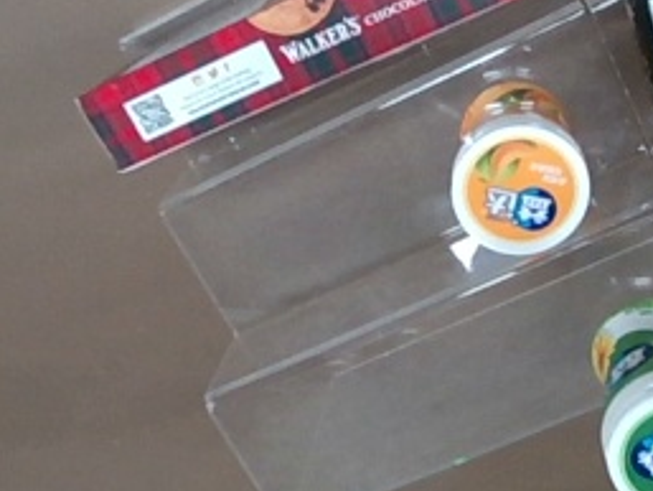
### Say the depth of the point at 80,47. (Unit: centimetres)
57.1cm

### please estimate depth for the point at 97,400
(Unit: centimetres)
65.6cm

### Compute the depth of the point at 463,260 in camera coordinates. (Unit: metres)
0.476m

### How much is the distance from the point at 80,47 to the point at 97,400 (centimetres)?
22.8cm

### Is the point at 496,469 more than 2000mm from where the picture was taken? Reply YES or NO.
NO

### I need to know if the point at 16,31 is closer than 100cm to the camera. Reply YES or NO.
YES

